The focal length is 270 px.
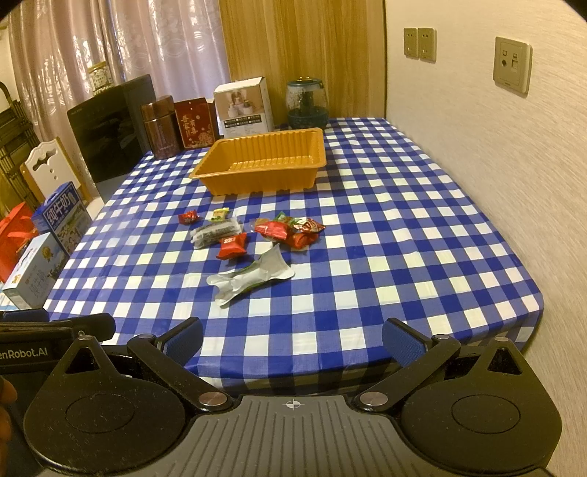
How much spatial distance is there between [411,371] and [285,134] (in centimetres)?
65.6

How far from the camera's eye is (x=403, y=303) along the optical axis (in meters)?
0.325

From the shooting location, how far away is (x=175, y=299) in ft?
1.212

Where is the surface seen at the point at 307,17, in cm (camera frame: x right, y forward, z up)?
(4.4, 60.6, 72.1)

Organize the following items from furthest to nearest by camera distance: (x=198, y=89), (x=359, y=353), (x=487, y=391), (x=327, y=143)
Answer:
1. (x=198, y=89)
2. (x=327, y=143)
3. (x=359, y=353)
4. (x=487, y=391)

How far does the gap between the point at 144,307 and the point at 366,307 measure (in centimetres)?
31.5

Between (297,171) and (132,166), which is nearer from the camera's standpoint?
(297,171)

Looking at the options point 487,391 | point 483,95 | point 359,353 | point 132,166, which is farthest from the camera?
point 132,166

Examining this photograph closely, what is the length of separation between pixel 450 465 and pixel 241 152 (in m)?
0.718

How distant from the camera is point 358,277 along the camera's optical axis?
36.6 cm

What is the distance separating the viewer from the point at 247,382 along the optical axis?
0.282 metres

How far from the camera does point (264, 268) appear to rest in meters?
0.371

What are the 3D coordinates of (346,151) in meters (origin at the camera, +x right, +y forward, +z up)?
(0.136, 0.665, 0.264)

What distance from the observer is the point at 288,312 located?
337 millimetres

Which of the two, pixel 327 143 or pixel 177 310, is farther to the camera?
pixel 327 143

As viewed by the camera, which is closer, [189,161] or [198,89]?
[189,161]

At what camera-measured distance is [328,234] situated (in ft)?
1.436

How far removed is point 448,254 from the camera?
37.5 cm

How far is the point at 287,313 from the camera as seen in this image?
33.6cm

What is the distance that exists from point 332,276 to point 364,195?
0.716 feet

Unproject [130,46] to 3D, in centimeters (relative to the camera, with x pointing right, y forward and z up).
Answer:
(-104.5, 113.8, 132.9)

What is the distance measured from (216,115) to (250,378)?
78.7 centimetres

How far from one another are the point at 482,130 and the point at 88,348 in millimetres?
593
